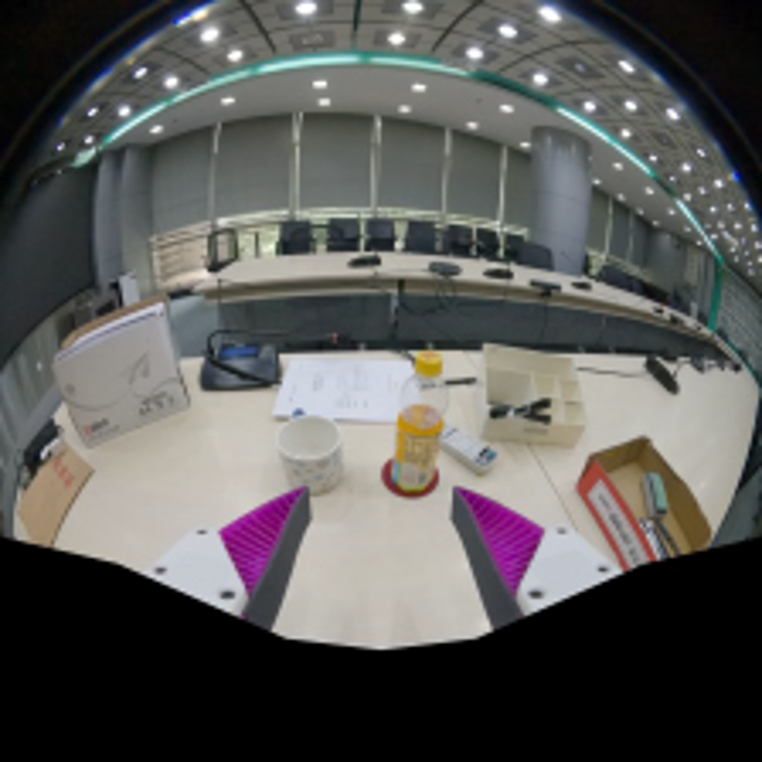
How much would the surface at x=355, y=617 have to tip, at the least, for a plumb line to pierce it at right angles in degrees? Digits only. 0
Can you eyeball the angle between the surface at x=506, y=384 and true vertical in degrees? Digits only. 2
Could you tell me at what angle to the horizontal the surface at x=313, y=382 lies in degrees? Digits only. 2
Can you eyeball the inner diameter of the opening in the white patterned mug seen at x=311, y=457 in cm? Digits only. 8.7
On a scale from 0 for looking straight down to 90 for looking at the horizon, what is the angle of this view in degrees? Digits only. 58
